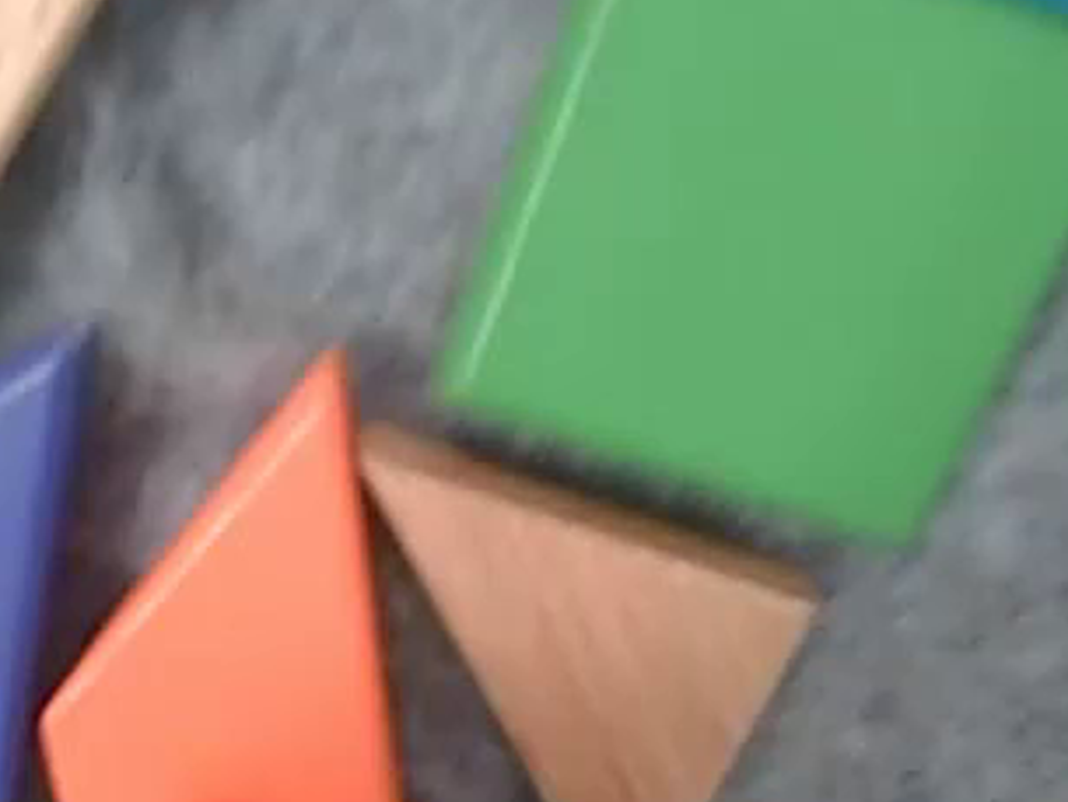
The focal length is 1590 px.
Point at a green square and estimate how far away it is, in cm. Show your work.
Position in the image: (810, 173)
Endpoints: (534, 123), (1034, 305)
Apparent size = sqrt((1034 - 534)**2 + (305 - 123)**2) = 532 px
Actual size ~ 3.6 cm
Depth = focal length * actual size / apparent size = 1590 * 3.6 / 532 = 10.8 cm
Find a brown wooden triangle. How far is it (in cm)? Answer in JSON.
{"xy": [625, 639], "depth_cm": 11.9}
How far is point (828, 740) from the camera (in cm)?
12.7
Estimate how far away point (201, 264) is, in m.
0.111
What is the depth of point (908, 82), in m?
0.099
